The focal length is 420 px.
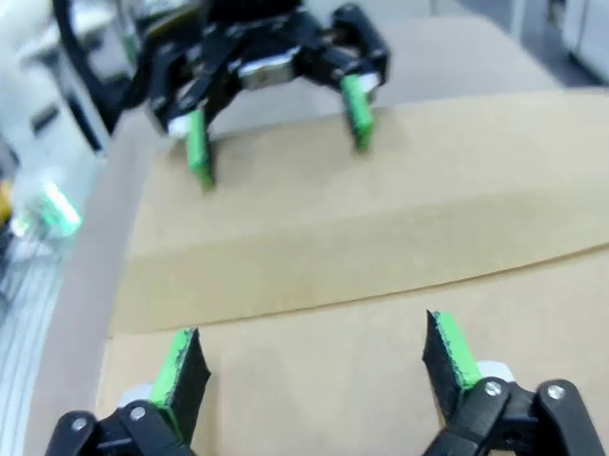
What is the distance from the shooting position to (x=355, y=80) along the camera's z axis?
25.4cm

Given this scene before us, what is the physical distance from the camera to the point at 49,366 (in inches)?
13.13

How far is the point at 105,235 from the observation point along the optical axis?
44.7 centimetres

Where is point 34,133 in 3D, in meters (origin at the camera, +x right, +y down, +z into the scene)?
(-0.421, -0.151, 0.547)

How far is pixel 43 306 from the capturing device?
601 millimetres

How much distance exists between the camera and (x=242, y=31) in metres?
0.27

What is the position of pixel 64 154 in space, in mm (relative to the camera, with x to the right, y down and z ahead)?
(-397, -125, 606)

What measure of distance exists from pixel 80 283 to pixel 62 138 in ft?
1.05

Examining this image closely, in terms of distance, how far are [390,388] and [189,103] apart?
0.669 ft

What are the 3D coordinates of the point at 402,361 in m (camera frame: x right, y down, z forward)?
(0.038, 0.051, 0.152)

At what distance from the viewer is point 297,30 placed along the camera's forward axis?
0.27 metres

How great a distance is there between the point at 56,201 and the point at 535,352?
27.67 inches

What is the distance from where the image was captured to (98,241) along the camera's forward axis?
1.457ft

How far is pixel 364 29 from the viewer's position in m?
0.26

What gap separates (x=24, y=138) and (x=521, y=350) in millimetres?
681

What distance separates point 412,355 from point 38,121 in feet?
2.08

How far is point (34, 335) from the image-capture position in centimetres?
56.4
